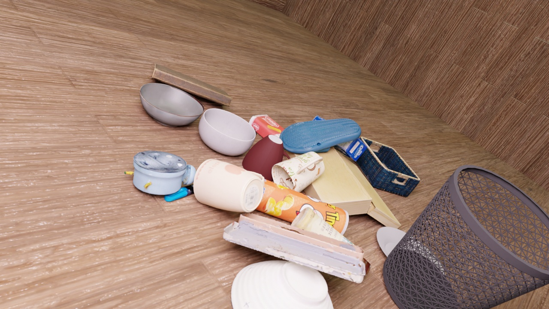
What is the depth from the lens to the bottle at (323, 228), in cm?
73.5
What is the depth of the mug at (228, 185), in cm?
70.3
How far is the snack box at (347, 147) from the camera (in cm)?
116.1
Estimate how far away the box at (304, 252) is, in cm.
63.0
